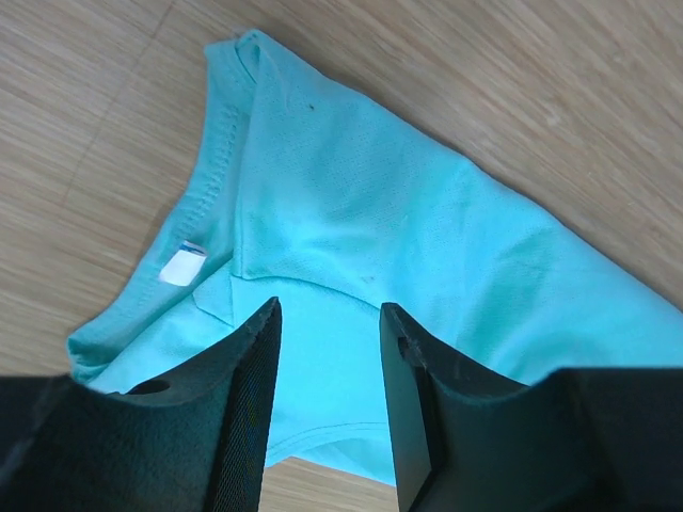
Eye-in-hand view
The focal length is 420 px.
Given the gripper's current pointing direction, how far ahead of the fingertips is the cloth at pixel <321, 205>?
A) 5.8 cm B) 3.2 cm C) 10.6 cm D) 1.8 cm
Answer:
A) 5.8 cm
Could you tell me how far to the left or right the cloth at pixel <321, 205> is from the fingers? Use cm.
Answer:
0.6 cm to the left.
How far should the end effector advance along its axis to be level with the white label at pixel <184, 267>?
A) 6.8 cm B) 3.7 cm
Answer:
B) 3.7 cm
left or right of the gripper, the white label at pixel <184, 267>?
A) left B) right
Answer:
A) left
